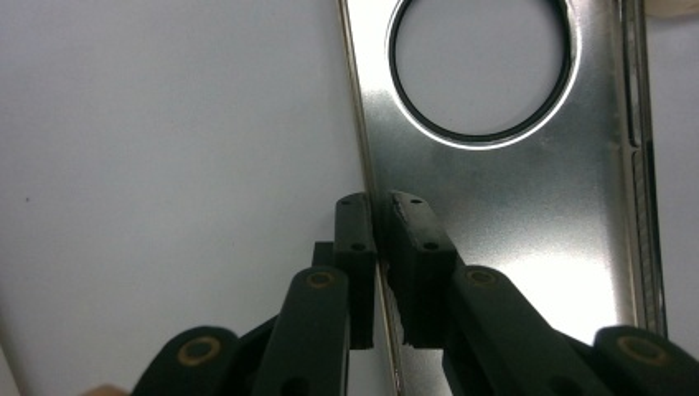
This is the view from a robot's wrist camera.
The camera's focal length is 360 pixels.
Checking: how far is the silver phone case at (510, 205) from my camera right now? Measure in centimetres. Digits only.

11.2

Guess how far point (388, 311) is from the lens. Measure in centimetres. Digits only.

10.1

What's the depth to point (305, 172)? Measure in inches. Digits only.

4.5

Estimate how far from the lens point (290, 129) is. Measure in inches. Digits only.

4.4

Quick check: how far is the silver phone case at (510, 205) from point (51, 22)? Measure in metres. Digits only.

0.156

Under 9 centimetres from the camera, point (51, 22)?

No

